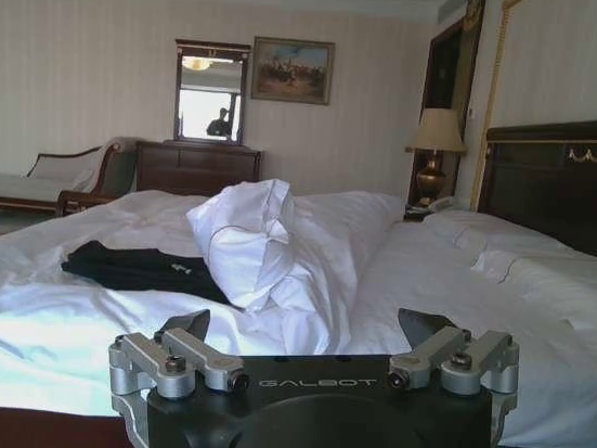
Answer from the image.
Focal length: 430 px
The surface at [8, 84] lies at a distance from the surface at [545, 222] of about 485 centimeters.
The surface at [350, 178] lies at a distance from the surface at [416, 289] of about 315 centimeters.
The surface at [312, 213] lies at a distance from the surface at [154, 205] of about 105 centimeters.
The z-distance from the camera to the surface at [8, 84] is 418 centimeters.
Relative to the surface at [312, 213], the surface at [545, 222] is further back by 64 centimeters.
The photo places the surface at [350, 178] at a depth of 444 centimeters.
